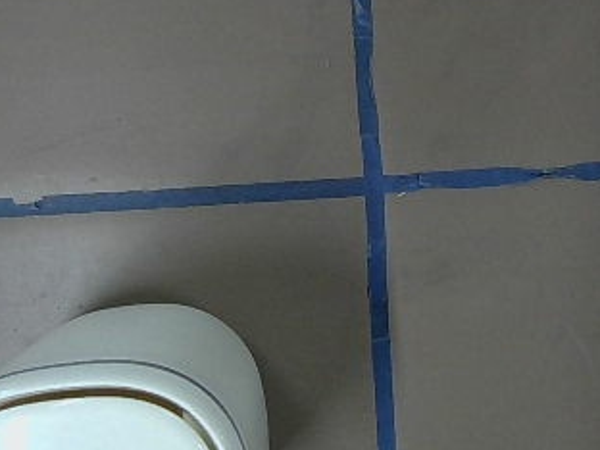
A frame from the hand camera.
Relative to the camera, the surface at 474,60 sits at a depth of 45.7cm.
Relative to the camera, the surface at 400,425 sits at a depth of 49.2cm.
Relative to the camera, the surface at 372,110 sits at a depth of 46.4cm.
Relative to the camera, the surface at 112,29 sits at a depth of 46.4cm.
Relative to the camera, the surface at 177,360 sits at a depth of 38.6cm.
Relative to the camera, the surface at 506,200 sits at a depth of 46.8cm.
